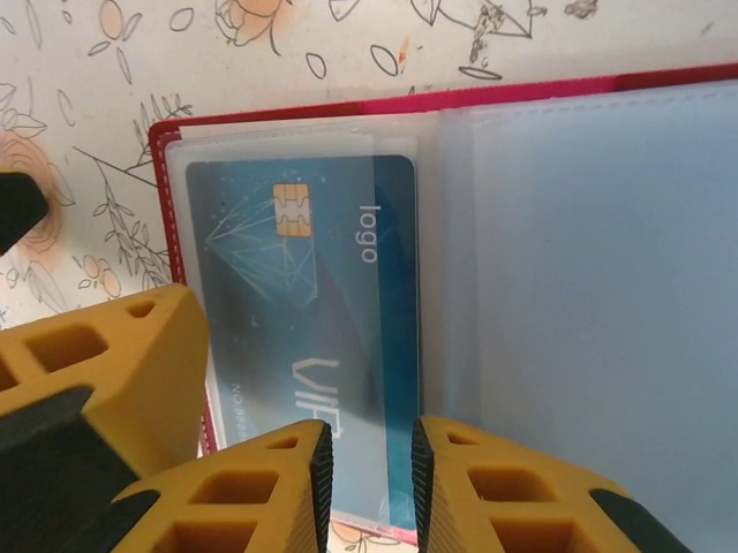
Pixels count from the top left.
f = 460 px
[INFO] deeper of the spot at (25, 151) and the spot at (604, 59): the spot at (25, 151)
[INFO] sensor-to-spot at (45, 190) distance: 152 millimetres
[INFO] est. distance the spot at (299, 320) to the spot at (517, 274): 47 millimetres
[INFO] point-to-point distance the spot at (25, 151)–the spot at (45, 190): 14 millimetres
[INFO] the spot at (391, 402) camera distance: 99 millimetres
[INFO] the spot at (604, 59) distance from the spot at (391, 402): 75 millimetres
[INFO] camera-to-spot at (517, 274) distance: 85 millimetres
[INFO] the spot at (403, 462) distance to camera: 103 millimetres
